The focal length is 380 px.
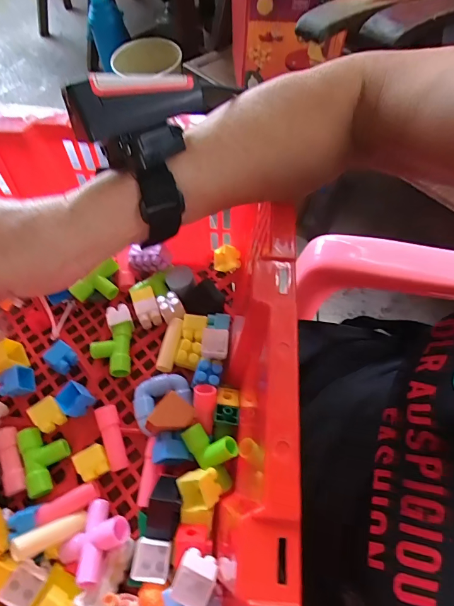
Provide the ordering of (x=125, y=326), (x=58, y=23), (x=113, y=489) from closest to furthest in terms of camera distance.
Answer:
(x=113, y=489)
(x=125, y=326)
(x=58, y=23)

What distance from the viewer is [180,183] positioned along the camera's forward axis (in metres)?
0.23

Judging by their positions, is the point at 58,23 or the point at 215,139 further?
the point at 58,23

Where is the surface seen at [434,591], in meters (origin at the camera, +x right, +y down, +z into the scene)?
(0.096, 0.134, 0.176)

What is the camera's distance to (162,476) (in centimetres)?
30.9

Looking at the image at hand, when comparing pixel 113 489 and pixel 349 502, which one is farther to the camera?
pixel 113 489

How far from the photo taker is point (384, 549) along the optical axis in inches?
7.94

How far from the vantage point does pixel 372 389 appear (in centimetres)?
36.2

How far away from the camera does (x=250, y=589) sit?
0.17 m

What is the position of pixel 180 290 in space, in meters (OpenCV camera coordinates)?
(-0.049, -0.013, 0.400)

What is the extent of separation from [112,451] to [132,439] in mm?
21

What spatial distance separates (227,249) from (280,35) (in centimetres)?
64.4

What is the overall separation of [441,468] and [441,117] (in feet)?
0.65

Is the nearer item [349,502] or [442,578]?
[442,578]

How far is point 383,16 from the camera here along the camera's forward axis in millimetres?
643

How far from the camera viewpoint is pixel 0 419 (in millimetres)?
359

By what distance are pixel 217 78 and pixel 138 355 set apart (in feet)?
2.79

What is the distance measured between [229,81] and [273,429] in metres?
0.95

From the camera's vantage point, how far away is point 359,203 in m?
0.51

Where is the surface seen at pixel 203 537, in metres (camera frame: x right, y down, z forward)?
(-0.017, 0.169, 0.272)

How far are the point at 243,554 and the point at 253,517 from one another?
0.02 meters

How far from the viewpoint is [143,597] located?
0.26 m

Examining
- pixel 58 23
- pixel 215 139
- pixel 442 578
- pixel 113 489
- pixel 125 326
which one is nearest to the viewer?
pixel 442 578
